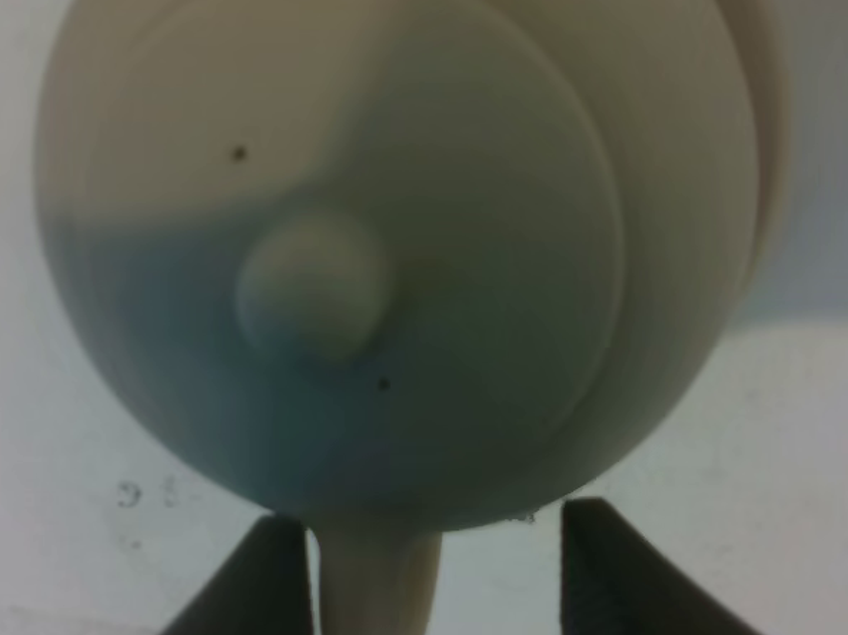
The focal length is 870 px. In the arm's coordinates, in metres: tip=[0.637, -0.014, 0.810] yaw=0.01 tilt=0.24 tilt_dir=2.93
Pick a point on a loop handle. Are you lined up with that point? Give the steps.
Loop handle: pixel (376, 595)
Going straight down, the gripper lands at: (411, 542)
Gap right in the picture ≈ -0.002 m
Gap up in the picture ≈ -0.001 m
Picture right, in the arm's axes = (cos(yaw), sin(yaw)) = (cos(0.01), sin(0.01)) = (1.000, 0.010)
Picture up, in the arm's axes = (-sin(yaw), cos(yaw)) = (-0.010, 1.000)
Move = gap right × picture right + gap up × picture up = -0.002 × (1.000, 0.010) + (-0.001) × (-0.010, 1.000) = (-0.002, -0.001) m
New position = tip + move = (0.637, -0.014) + (-0.002, -0.001) = (0.635, -0.015) m
Length of the move = √((-0.002)² + (-0.001)²) = 0.002 m
Lined up (within 0.02 m)? 0.002 < 0.02, so yes
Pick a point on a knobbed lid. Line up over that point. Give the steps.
Knobbed lid: pixel (312, 291)
Going straight down, the gripper lands at: (411, 542)
Gap right in the picture ≈ -0.007 m
Gap up in the picture ≈ 0.043 m
Picture right, in the arm's axes = (cos(yaw), sin(yaw)) = (cos(0.01), sin(0.01)) = (1.000, 0.010)
Picture up, in the arm's axes = (-sin(yaw), cos(yaw)) = (-0.010, 1.000)
Move = gap right × picture right + gap up × picture up = -0.007 × (1.000, 0.010) + 0.043 × (-0.010, 1.000) = (-0.007, 0.043) m
New position = tip + move = (0.637, -0.014) + (-0.007, 0.043) = (0.630, 0.029) m
Length of the move = √((-0.007)² + 0.043²) = 0.044 m
Lined up already (within 0.02 m)? 0.044 ≥ 0.02, so no
